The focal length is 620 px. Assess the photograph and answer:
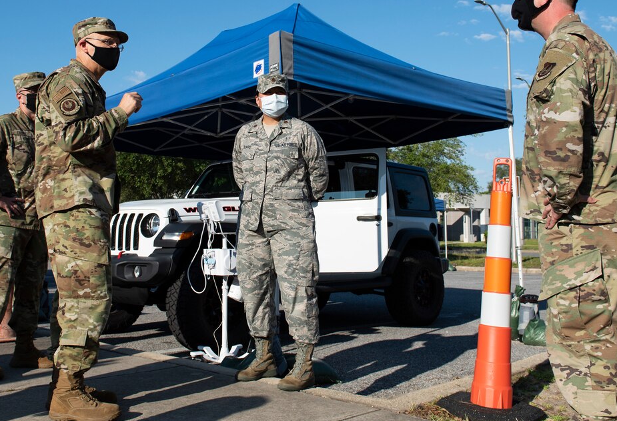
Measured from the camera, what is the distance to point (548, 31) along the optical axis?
111 inches

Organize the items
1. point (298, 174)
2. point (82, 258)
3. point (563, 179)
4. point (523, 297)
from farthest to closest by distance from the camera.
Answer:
point (523, 297)
point (298, 174)
point (82, 258)
point (563, 179)

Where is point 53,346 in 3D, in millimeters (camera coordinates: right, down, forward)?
(-1494, 797, 3648)

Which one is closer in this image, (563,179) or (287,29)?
(563,179)

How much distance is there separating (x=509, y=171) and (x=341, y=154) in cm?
283

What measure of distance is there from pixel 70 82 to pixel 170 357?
2.34m

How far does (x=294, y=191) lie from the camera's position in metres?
4.01

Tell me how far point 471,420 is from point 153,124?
16.9ft

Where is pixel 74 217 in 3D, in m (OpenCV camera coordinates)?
(-1.22, 0.04, 3.22)

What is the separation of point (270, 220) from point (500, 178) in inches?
58.2

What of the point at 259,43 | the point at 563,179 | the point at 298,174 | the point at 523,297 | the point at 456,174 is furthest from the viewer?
the point at 456,174

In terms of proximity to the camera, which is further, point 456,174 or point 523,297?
point 456,174

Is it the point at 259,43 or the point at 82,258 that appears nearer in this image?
the point at 82,258

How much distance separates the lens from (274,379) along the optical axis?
13.1ft

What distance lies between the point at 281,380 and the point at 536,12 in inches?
99.0

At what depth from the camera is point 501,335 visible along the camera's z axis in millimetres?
3415

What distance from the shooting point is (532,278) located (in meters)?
15.8

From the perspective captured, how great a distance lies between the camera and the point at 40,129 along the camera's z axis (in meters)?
3.45

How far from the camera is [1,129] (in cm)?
461

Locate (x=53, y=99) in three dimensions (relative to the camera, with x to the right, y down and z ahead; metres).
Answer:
(-1.35, -0.58, 3.26)

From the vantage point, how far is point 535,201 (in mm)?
2702

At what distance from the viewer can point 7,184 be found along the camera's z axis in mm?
4663

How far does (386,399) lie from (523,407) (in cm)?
76
